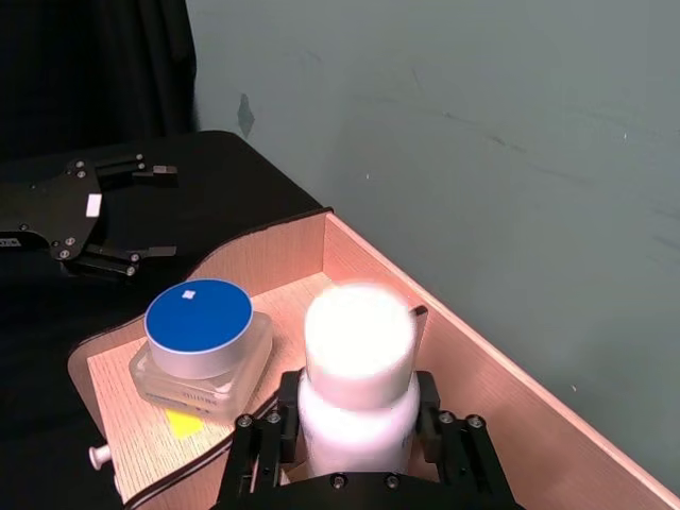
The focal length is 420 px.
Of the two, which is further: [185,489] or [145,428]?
[145,428]

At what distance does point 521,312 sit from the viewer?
365mm

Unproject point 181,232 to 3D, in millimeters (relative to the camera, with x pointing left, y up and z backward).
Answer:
(192, 28, -512)

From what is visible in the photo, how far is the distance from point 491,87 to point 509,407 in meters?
0.237

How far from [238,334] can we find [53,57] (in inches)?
31.57

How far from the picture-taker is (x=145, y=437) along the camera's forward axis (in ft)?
0.714

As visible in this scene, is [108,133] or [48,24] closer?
[48,24]

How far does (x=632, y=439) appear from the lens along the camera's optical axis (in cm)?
31.4

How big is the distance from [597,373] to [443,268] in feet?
0.535

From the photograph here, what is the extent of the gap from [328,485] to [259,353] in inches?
5.24

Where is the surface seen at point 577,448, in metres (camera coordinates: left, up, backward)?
(-0.105, -0.085, -0.181)

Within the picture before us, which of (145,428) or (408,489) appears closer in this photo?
(408,489)

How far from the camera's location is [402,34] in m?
0.378

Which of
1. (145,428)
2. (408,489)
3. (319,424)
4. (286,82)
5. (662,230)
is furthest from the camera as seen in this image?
(286,82)

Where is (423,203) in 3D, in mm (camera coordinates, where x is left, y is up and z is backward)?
(-87, 53, -425)

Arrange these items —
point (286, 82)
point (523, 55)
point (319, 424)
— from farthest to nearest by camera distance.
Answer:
point (286, 82) > point (523, 55) > point (319, 424)

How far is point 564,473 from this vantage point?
0.190 meters

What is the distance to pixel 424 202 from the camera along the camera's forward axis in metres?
0.423

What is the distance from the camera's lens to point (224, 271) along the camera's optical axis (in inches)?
11.06

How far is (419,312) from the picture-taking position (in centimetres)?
23.7

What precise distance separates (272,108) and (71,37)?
17.19 inches

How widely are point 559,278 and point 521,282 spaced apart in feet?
0.116

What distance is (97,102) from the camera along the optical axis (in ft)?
2.708
